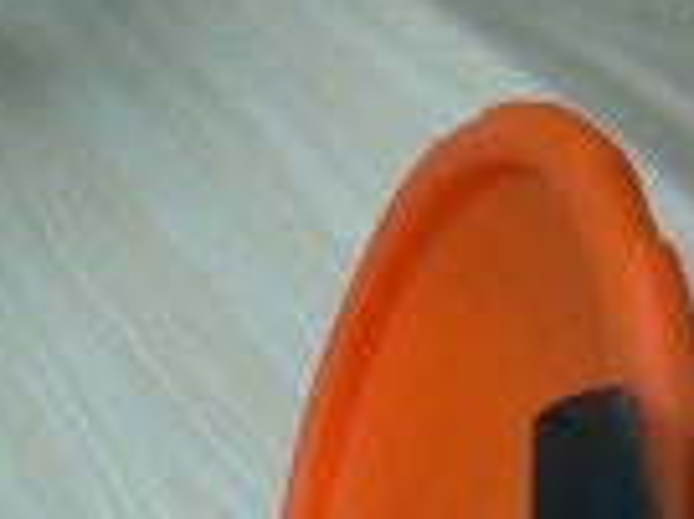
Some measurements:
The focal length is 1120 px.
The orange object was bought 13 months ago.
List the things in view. orange rimmed object, dark object, pale wood-grain surface
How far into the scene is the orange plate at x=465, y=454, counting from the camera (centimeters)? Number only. 19.9
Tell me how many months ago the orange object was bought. The orange object was bought 13 months ago.
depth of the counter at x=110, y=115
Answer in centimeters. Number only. 37.6
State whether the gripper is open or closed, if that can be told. It can't be told from this photo whether the gripper is open or closed.
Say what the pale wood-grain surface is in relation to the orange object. behind it
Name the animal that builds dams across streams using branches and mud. beaver
